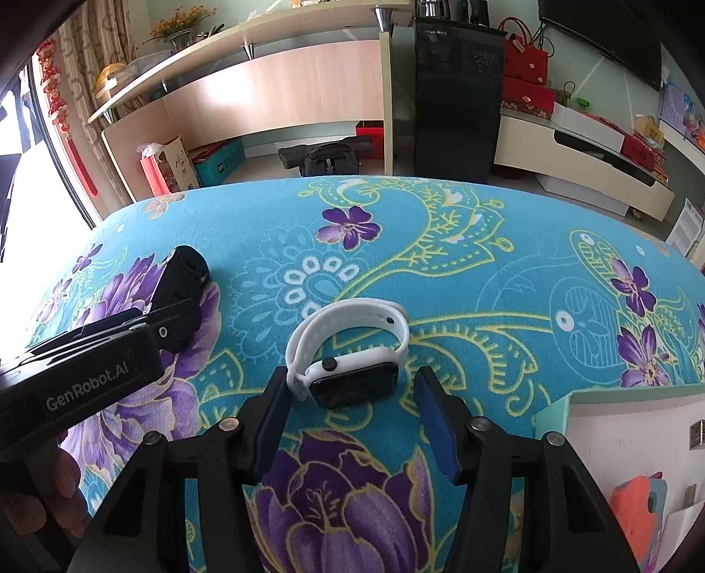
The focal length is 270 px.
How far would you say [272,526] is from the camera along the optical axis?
8.6cm

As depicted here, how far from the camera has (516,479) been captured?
0.088 m

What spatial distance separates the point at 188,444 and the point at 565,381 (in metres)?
0.173

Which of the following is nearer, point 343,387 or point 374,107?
point 343,387

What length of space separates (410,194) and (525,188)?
1.205m

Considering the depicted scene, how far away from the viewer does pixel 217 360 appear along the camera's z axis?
13.8cm

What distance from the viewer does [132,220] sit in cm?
26.0

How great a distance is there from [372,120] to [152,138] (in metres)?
1.130

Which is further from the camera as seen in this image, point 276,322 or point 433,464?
point 276,322

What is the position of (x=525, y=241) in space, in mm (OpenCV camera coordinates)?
(128, -45, 164)

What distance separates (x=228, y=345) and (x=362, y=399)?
83mm

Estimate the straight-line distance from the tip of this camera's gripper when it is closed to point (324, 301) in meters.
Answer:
0.047

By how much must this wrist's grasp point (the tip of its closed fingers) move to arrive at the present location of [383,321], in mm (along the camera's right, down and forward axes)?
(15, -27, 7)

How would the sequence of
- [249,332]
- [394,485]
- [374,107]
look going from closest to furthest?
[394,485]
[249,332]
[374,107]

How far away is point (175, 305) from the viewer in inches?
5.47

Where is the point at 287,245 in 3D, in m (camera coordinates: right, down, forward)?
(-0.044, -0.040, 0.181)

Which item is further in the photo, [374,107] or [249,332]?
[374,107]

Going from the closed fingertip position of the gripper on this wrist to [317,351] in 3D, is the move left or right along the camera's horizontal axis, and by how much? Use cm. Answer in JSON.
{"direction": "left", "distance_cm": 1.8}

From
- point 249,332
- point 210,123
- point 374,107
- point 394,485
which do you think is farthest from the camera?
point 210,123

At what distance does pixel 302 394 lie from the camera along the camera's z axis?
114 millimetres

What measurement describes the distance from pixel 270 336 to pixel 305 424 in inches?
2.04

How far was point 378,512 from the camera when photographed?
0.296 feet

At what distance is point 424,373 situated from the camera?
0.351 feet

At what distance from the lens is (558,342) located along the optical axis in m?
0.121

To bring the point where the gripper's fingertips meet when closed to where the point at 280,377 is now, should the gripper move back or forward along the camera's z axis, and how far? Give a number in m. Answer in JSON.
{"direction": "back", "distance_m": 0.024}

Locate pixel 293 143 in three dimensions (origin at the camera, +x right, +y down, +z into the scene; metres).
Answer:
(-0.326, -0.898, 1.302)

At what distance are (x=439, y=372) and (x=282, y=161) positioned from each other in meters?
1.147
